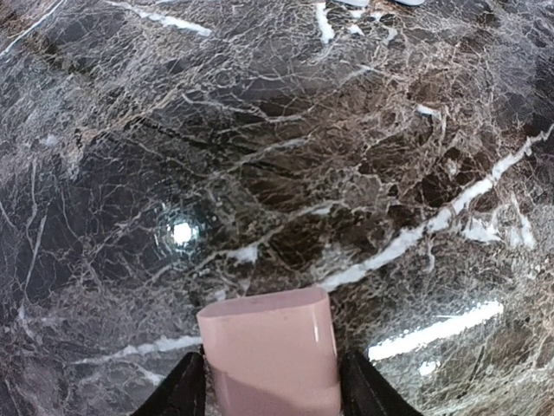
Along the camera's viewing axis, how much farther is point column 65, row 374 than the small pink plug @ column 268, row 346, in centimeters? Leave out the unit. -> 3.5
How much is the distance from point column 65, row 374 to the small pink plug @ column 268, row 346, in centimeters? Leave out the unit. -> 12.3
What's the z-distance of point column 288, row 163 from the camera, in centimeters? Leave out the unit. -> 11.2
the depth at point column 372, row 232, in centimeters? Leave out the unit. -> 10.7
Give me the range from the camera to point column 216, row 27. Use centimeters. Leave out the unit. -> 12.1
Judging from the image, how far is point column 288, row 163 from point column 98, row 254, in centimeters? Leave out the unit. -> 9.2
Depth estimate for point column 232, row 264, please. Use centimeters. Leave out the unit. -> 11.1
